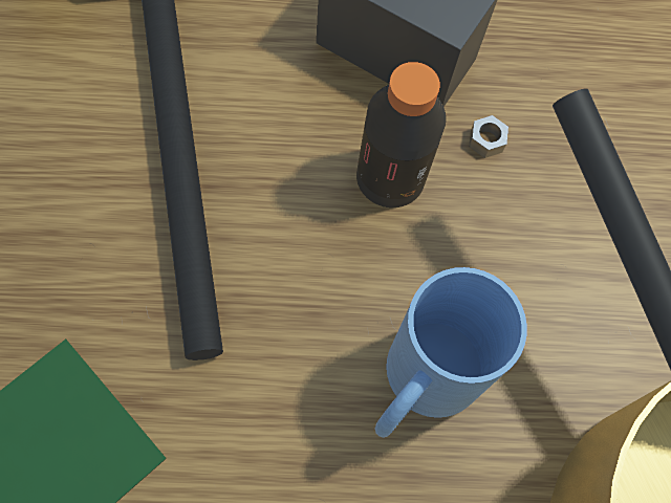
Question: Find the distance between the nut located at (492, 128) and the camera.
A. 61.1cm
B. 34.9cm
Answer: A

Question: Is the bottle located at (401, 136) more distant from the camera than 120cm?
A. Yes
B. No
Answer: B

Question: From where the camera stands, is the spot at (543, 211) or the spot at (426, 496) closer?
A. the spot at (426, 496)
B. the spot at (543, 211)
Answer: A

